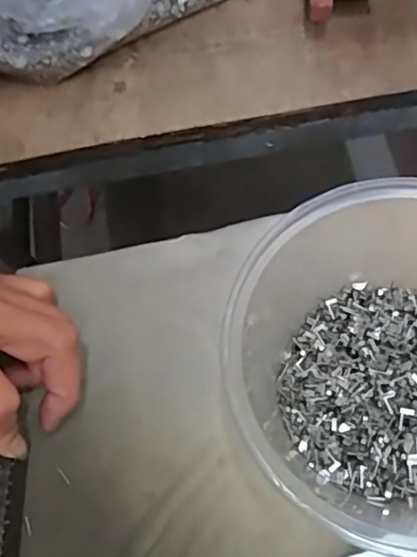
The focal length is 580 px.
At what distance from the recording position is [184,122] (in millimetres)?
308

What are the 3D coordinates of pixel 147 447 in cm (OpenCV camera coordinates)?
(-2.8, 8.0, 27.0)

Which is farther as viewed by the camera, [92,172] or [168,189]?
[168,189]

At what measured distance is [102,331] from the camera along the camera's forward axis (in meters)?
0.298

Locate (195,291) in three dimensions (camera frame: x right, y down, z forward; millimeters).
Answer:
(-5, 8, 300)

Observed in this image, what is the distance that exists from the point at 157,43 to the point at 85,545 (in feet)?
0.862

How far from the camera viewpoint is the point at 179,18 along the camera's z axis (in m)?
0.332

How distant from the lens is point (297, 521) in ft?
0.814

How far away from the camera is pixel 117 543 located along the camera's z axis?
0.255m

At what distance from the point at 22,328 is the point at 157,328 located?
68mm

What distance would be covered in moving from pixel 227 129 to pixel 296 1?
0.094 m

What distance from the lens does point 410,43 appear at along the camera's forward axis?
1.020 feet

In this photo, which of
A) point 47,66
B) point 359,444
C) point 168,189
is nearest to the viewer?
point 359,444

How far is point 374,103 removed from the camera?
0.307m

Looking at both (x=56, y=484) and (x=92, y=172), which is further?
(x=92, y=172)

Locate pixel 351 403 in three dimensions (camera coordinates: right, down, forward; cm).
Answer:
(6.7, 5.8, 25.8)

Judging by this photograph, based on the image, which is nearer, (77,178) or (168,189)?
(77,178)

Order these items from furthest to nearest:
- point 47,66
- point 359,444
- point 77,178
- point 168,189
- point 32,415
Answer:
1. point 168,189
2. point 77,178
3. point 47,66
4. point 32,415
5. point 359,444

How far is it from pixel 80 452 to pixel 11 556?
50 millimetres

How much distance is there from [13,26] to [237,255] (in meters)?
0.165

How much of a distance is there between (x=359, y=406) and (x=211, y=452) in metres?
0.071

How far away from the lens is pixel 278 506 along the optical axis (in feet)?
0.826

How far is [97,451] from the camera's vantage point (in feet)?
0.894
